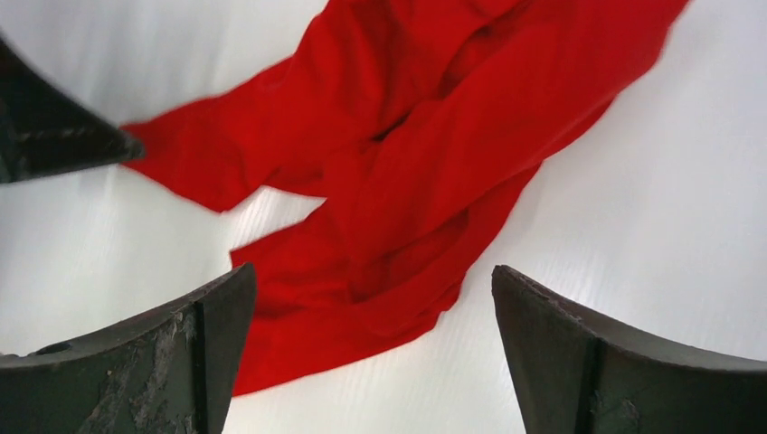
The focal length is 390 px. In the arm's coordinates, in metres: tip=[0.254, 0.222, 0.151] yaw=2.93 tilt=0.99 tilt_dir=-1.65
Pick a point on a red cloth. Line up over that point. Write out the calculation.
Red cloth: at (406, 122)
Where the gripper would land: (411, 268)
Error right in the picture ≈ -0.003 m
Error up in the picture ≈ 0.103 m
Picture right, in the arm's axes = (cos(yaw), sin(yaw)) = (cos(2.93), sin(2.93)) = (-0.978, 0.210)
Picture up, in the arm's axes = (-sin(yaw), cos(yaw)) = (-0.210, -0.978)
Move = error right × picture right + error up × picture up = -0.003 × (-0.978, 0.210) + 0.103 × (-0.210, -0.978) = (-0.019, -0.101) m
New position = tip + move = (0.254, 0.222) + (-0.019, -0.101) = (0.235, 0.121) m
Length of the move = √((-0.019)² + (-0.101)²) = 0.103 m
Already lined up (within 0.02 m)? 0.103 ≥ 0.02, so no
